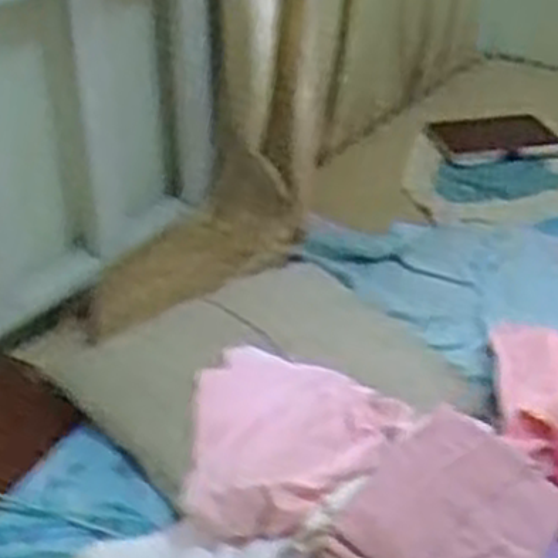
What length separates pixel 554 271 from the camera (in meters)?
1.706

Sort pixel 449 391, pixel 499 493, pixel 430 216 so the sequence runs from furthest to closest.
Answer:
pixel 430 216, pixel 449 391, pixel 499 493

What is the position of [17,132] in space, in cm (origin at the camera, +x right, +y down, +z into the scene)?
(-32.3, -18.0, 144.3)

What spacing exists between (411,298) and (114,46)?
20.86 inches

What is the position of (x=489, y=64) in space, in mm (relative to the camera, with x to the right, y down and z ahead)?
(435, -443, 2348)

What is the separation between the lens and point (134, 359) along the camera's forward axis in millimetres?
1303

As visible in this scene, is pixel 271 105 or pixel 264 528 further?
pixel 271 105

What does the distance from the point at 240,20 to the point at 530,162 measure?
0.688 metres

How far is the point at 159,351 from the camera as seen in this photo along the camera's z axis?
1310 mm

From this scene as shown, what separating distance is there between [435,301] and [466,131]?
23.40 inches

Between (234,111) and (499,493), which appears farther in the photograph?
(234,111)

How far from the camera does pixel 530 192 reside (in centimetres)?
190.0

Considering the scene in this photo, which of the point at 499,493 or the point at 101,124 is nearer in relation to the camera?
the point at 499,493

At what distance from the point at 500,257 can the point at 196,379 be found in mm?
653

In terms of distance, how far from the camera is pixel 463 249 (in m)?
1.764

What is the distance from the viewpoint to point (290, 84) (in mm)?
1822

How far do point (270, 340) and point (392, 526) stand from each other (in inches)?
15.89

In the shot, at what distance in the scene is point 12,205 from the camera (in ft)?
4.871

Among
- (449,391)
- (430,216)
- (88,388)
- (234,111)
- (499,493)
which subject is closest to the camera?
(499,493)

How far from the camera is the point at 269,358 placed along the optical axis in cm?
130.7

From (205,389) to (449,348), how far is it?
39.4 centimetres

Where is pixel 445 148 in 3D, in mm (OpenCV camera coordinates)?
(301, -236, 2046)

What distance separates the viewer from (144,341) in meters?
1.319
